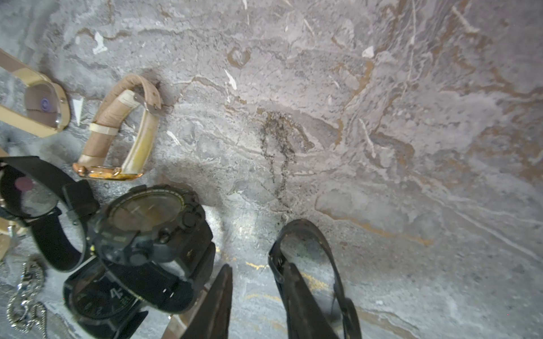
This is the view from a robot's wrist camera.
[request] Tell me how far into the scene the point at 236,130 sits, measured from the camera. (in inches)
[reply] 5.0
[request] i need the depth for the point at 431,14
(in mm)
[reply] 99
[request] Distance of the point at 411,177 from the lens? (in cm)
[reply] 11.0
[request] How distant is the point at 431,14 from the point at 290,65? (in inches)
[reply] 3.0
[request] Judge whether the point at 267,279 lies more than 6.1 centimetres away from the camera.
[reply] yes
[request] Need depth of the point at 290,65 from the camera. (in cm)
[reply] 11.6
